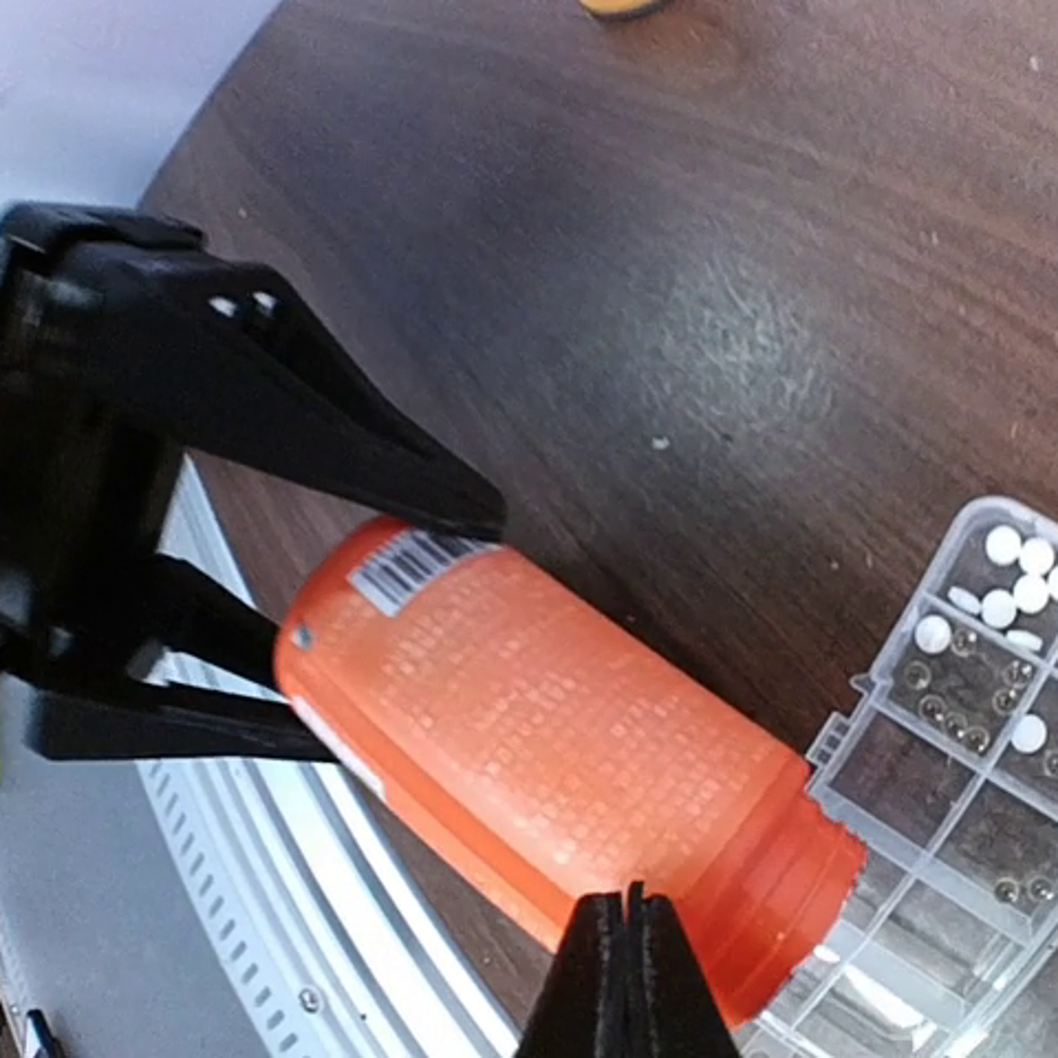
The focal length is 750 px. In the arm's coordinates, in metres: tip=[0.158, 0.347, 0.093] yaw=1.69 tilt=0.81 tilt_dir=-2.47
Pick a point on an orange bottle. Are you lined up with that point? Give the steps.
Orange bottle: at (549, 754)
Going straight down, the gripper lands at: (796, 829)
Offset right in the image: about -0.013 m
Offset up in the image: about 0.024 m
Image right, in the arm's axes = (cos(yaw), sin(yaw)) = (cos(1.69), sin(1.69)) = (-0.119, 0.993)
Image up, in the arm's axes = (-sin(yaw), cos(yaw)) = (-0.993, -0.119)
Move = offset right * image right + offset up * image up = -0.013 * (-0.119, 0.993) + 0.024 * (-0.993, -0.119) = (-0.022, -0.016) m
New position = tip + move = (0.158, 0.347) + (-0.022, -0.016) = (0.136, 0.331) m
Length of the move = sqrt((-0.022)^2 + (-0.016)^2) = 0.027 m
Lined up (within 0.02 m)? 0.027 >= 0.02, so no
